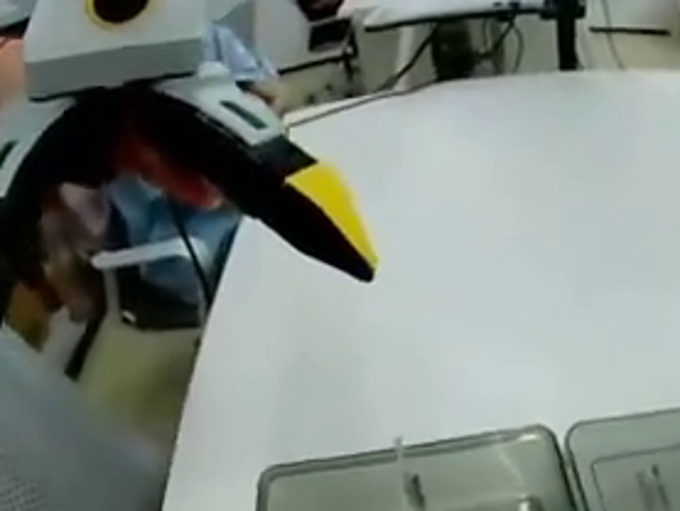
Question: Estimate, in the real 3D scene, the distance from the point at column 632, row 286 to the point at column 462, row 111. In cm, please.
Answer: 36.7 cm

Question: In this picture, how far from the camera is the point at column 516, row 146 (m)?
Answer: 0.487 m

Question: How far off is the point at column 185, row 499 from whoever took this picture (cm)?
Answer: 24.3 cm

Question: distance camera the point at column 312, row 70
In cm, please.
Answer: 435.9 cm

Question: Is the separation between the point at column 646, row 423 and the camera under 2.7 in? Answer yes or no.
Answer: No

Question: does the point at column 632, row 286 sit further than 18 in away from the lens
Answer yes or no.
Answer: No

